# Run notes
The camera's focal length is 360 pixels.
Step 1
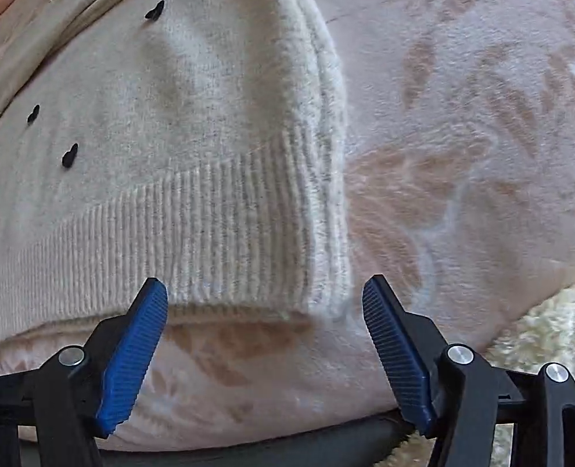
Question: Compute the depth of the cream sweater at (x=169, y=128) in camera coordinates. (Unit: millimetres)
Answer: about 175 mm

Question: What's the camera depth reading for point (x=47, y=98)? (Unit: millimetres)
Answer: about 261 mm

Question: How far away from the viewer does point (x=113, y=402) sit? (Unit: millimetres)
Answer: about 67 mm

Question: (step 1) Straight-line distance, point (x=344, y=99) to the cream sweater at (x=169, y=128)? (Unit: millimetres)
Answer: about 90 mm

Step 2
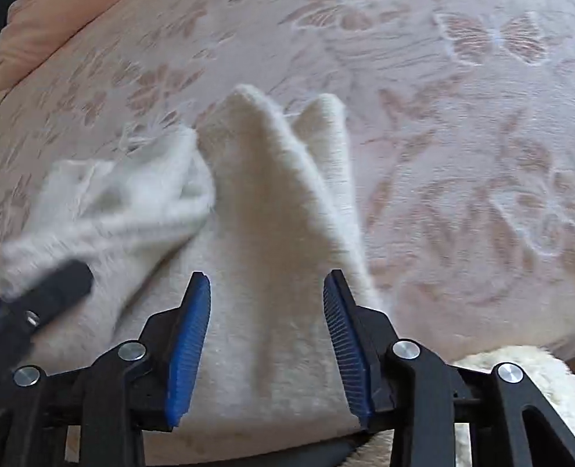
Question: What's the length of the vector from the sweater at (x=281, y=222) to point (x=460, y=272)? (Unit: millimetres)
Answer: about 108 mm

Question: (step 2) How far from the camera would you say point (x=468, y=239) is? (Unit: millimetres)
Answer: about 193 mm

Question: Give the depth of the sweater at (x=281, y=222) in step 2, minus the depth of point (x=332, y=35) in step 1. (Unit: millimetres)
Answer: 41 mm

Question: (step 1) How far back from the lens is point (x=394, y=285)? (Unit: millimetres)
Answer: about 132 mm

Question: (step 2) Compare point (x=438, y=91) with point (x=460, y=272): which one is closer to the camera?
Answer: point (x=460, y=272)

